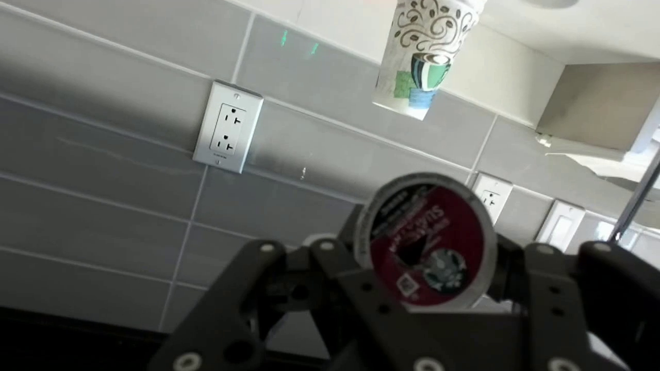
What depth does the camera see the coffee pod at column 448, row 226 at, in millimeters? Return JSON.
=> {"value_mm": 136}
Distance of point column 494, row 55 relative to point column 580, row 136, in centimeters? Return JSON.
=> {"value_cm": 17.0}
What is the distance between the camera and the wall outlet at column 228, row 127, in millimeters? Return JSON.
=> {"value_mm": 526}
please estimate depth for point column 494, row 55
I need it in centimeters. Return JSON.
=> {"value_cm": 57.7}
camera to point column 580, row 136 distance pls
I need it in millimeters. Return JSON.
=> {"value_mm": 535}
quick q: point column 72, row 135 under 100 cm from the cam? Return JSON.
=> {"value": true}
